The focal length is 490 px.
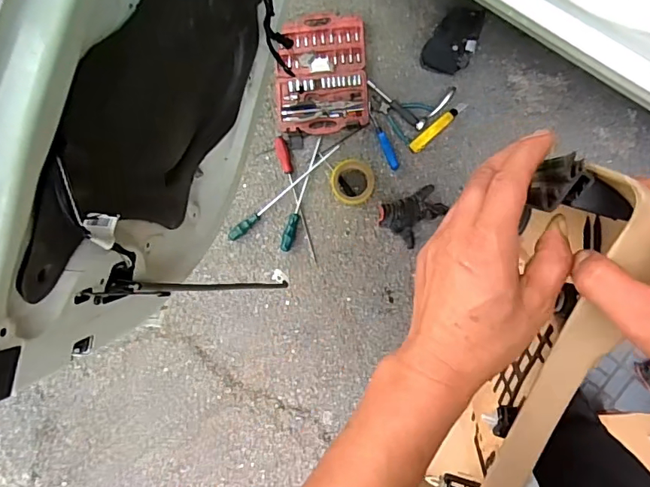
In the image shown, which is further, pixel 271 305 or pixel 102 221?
pixel 271 305

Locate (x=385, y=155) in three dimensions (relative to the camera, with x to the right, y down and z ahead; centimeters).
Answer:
(15.4, -22.2, 122.3)

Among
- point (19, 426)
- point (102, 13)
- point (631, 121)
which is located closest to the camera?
point (102, 13)

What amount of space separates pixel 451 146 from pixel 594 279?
988mm

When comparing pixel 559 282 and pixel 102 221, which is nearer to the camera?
pixel 559 282

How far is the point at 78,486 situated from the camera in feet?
4.269

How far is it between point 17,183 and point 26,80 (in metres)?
0.083

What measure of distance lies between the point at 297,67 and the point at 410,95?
0.288 m

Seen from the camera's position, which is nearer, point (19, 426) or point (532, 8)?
point (532, 8)

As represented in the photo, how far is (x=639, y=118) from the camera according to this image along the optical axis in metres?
1.108

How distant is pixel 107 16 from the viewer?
523 millimetres

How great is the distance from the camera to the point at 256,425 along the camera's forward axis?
1.279 metres

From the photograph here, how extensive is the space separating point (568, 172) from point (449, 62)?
99.4cm

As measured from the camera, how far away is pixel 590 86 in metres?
1.145

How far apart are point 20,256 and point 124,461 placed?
3.434 ft

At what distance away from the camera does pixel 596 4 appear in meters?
0.872

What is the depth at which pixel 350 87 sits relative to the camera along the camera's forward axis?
1.226m

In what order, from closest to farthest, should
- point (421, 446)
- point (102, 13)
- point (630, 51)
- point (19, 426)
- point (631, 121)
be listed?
point (421, 446)
point (102, 13)
point (630, 51)
point (631, 121)
point (19, 426)

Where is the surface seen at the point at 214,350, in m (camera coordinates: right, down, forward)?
(-0.283, 0.277, 1.294)

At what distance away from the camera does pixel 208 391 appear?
1.294 meters

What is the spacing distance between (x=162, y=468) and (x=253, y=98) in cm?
97.4

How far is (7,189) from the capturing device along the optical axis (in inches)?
16.26

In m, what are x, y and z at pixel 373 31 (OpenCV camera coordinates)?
(0.125, -0.544, 1.247)
